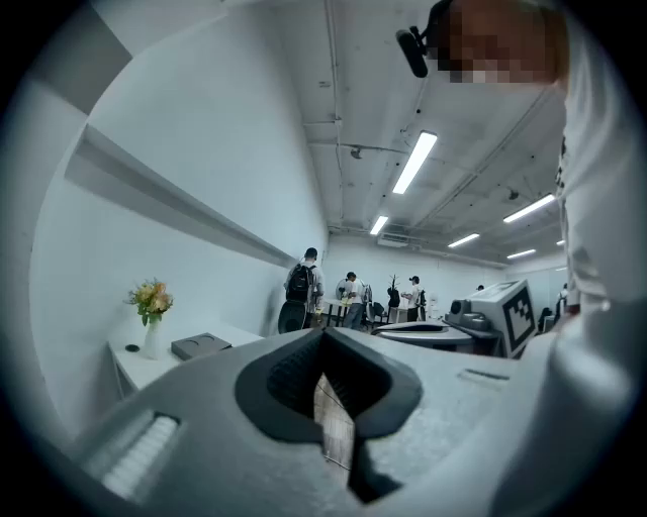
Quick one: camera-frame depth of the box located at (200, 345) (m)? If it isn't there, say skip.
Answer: 0.55 metres
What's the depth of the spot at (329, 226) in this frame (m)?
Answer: 4.74 metres
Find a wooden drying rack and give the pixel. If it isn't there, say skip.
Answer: skip
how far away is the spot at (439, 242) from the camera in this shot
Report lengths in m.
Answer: 4.37 metres
